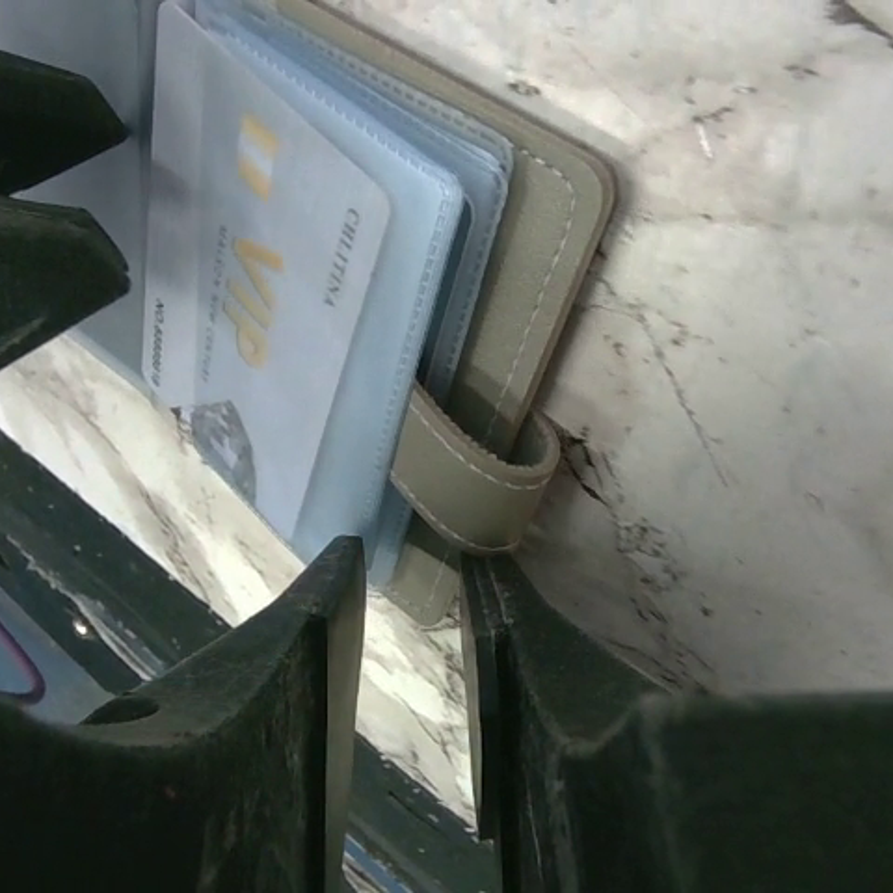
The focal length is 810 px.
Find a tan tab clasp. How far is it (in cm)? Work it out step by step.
Pixel: (477, 488)
Edges: (396, 454), (539, 499)
Size in the image = √((539 − 396)² + (499 − 454)²) = 150 px
Real size ≈ 2.5 cm
Depth = focal length × real size ÷ size in the image = 810 × 2.5 ÷ 150 = 13.5 cm
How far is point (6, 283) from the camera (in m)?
0.11
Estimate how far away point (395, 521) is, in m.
0.14
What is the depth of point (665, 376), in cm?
11.1
